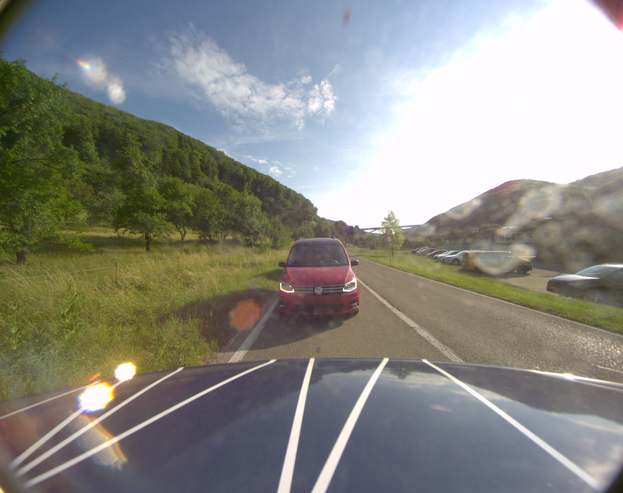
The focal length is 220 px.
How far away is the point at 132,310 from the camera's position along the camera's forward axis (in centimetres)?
529

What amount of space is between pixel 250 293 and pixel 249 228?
1844cm

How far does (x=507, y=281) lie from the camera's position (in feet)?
52.9

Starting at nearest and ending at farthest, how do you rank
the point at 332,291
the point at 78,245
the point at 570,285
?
the point at 332,291
the point at 570,285
the point at 78,245

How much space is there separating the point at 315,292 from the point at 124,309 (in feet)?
14.5

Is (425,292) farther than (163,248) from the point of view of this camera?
No

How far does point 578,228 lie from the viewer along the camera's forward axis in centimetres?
2451

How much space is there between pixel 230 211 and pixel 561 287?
2849 centimetres

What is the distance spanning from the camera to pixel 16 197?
8.09 meters

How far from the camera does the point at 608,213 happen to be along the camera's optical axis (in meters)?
21.4

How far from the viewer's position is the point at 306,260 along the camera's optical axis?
6126mm

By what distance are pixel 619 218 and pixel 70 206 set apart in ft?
144

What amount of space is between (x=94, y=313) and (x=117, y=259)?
12406mm

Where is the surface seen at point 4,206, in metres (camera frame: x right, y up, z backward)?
(-11.99, 1.65, -8.51)

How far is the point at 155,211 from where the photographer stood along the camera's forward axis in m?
19.9

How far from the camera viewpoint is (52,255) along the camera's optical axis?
14178 mm

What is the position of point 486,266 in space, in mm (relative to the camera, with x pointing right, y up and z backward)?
(15128, -1526, -18999)

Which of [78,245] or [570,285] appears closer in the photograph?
[570,285]

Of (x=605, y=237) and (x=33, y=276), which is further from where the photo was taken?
(x=605, y=237)

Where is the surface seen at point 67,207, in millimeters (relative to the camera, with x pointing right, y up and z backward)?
(-13243, 2208, -11810)

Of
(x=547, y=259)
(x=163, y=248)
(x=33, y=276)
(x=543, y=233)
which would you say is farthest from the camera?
(x=543, y=233)

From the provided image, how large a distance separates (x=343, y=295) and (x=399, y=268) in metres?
11.9

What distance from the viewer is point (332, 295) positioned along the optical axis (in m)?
4.18
